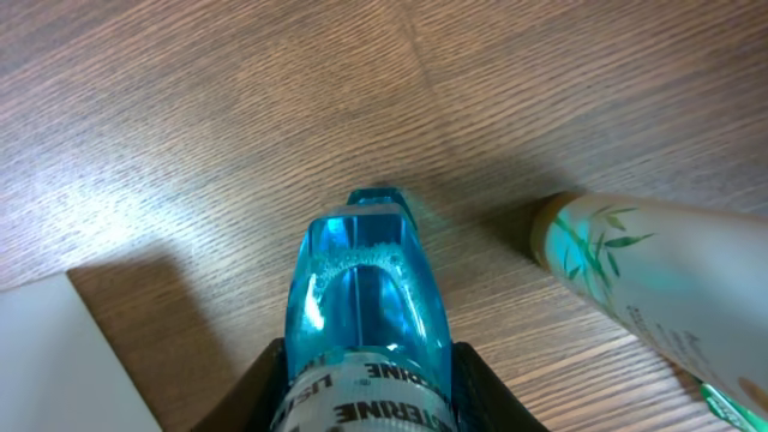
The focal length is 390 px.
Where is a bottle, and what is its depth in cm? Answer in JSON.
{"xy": [366, 322], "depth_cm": 7.7}
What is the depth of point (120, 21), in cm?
20.6
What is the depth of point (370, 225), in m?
0.086
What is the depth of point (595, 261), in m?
0.132
